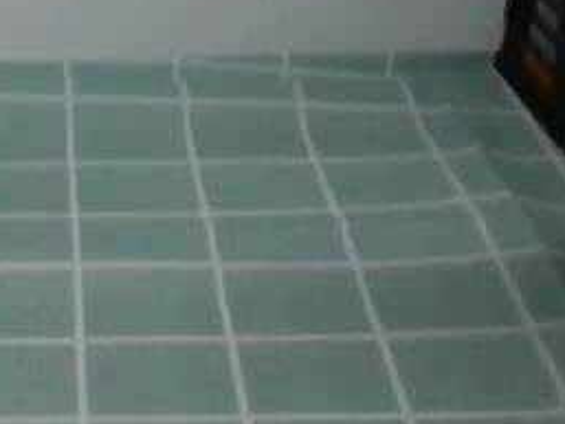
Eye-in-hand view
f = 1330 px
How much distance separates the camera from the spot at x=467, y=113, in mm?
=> 588
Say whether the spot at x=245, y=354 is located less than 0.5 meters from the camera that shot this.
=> yes
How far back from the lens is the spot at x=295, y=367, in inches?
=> 16.6
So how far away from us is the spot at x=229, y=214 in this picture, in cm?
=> 50.1
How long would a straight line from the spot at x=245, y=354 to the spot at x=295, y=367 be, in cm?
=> 1.7
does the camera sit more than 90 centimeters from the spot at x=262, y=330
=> no
